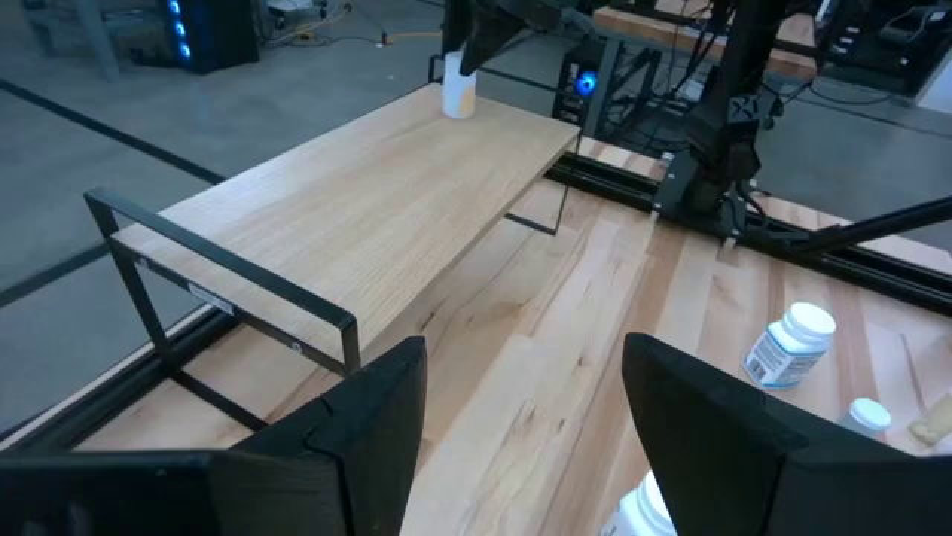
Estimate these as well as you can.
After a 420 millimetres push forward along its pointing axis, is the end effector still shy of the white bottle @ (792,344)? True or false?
False.
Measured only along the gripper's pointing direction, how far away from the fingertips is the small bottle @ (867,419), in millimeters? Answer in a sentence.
Depth-wise, along the approach, the small bottle @ (867,419) lies in front of the fingers by 225 millimetres.
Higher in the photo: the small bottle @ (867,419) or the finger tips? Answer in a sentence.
The finger tips are higher in the photo.
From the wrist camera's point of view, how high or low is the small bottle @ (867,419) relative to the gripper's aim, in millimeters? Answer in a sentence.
According to the wrist camera, the small bottle @ (867,419) sits relative to the claw's center line at 186 millimetres down.
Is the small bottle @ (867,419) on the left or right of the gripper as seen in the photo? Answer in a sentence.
To grasp the small bottle @ (867,419), the jaws have to slide right.
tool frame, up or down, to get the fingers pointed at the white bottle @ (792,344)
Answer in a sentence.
For pointing at the white bottle @ (792,344), the required vertical shift in the gripper frame is down.
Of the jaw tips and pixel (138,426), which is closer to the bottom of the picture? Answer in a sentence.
Pixel (138,426) is closer to the bottom edge than the jaw tips.
